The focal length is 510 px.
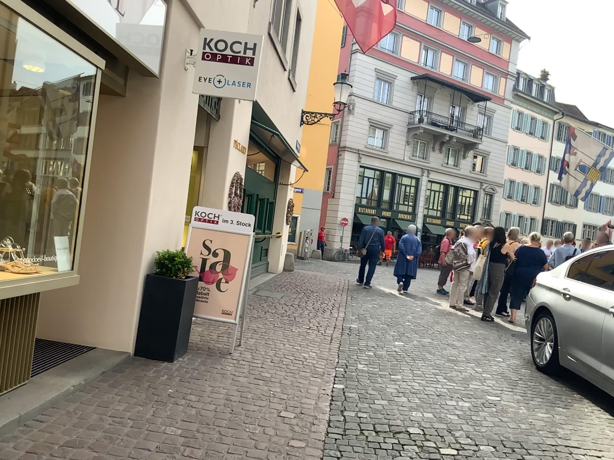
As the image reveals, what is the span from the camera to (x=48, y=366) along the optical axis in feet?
12.2

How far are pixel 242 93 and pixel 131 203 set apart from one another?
146 centimetres

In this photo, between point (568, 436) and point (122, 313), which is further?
point (122, 313)

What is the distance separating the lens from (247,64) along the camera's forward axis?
4.72 meters

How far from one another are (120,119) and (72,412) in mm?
2385

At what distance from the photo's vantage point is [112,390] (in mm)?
3520

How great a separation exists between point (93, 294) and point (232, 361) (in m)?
1.33

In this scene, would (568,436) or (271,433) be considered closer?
(271,433)

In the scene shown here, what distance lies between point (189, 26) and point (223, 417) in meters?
3.36

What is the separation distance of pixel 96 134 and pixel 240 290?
1.90 m

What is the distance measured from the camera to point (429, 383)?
4.59 m

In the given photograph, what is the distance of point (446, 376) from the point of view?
4.84m

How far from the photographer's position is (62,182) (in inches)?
170

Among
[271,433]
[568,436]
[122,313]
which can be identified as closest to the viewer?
[271,433]

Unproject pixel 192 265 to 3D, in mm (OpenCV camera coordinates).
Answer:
(-999, 324, 4637)

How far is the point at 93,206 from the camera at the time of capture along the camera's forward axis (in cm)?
436

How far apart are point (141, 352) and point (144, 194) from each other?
133 centimetres

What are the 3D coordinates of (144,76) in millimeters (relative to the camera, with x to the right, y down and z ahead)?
(-1336, -1298, 4320)

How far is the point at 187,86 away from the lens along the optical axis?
4.72 metres

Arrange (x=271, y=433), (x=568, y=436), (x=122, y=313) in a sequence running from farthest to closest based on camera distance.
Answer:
(x=122, y=313), (x=568, y=436), (x=271, y=433)

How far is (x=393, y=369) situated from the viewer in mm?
4988

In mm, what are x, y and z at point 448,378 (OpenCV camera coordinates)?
(1363, 1382, 4762)
